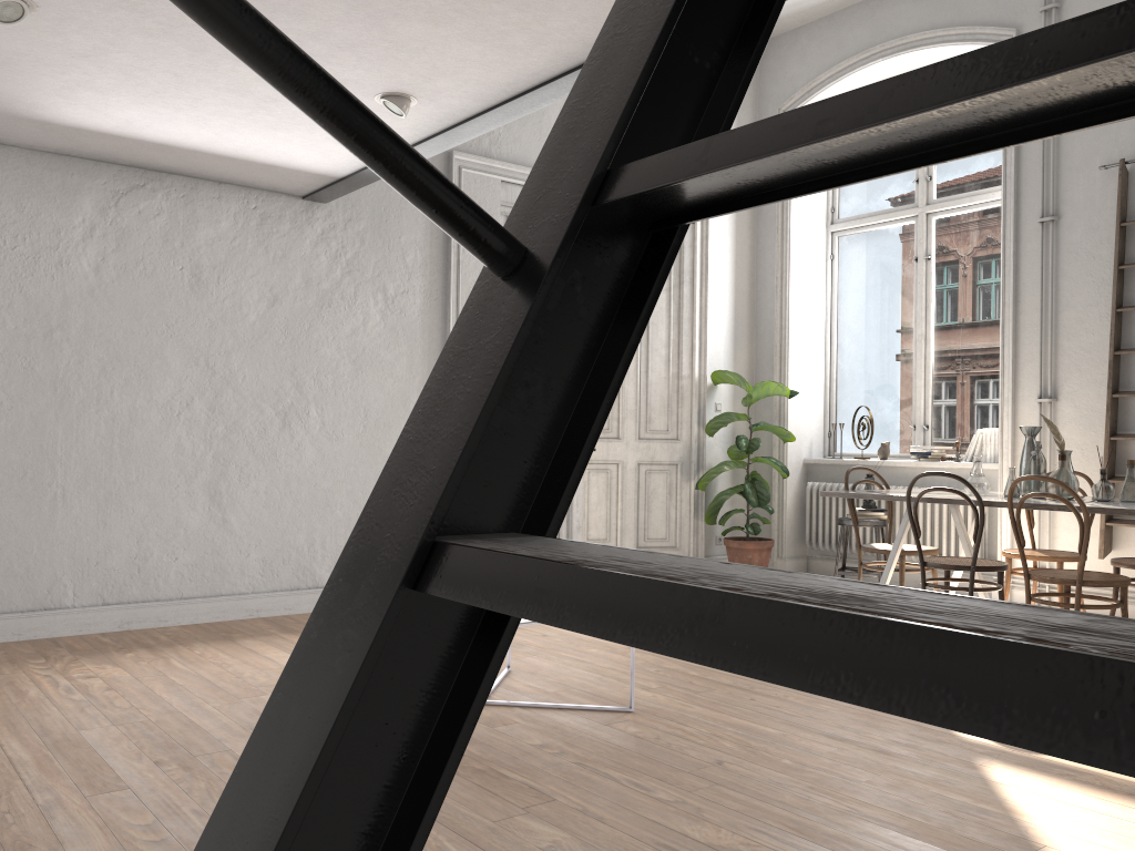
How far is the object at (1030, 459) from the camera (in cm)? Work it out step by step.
Edges: (1030, 426), (1030, 491)
True size ≈ 36.1 cm
Apparent size = 491 − 426 = 65 px
Focal length ≈ 980 px
Distance from the camera = focal length × true size / apparent size = 980 × 36.1 / 65 = 544.3 cm
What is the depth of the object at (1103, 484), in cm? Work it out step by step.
Edges: (1097, 446), (1095, 500)
True size ≈ 27.7 cm
Apparent size = √((1097 − 1095)² + (500 − 446)²) = 54 px
Distance from the camera = focal length × true size / apparent size = 980 × 27.7 / 54 = 502.7 cm
